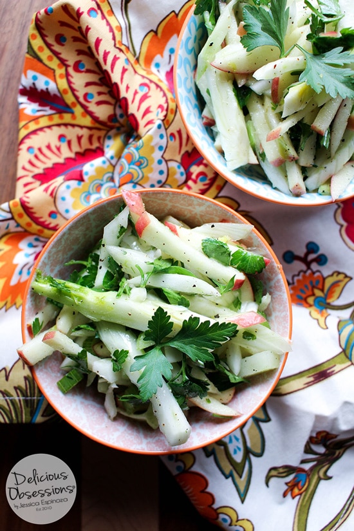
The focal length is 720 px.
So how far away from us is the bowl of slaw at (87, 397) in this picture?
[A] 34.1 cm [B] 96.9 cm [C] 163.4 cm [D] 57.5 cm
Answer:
[A] 34.1 cm
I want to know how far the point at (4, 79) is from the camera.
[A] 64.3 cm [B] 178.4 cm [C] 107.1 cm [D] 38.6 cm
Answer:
[D] 38.6 cm
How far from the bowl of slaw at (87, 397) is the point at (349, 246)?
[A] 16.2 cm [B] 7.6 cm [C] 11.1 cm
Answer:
[A] 16.2 cm
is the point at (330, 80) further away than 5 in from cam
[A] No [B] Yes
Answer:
[B] Yes
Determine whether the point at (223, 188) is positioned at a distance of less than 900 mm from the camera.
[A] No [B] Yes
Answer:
[B] Yes
